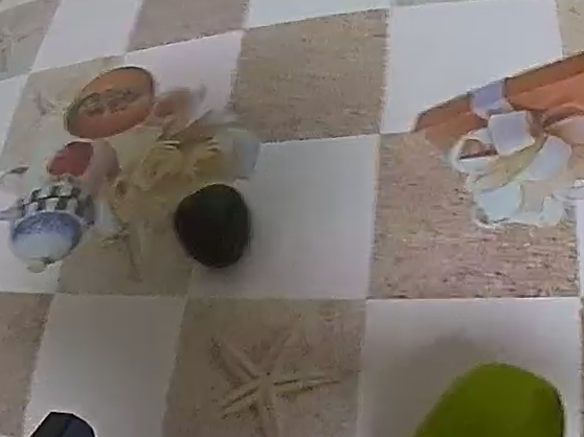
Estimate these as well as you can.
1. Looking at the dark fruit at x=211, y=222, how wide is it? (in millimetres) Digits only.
25
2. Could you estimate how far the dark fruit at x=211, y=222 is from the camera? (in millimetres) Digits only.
207
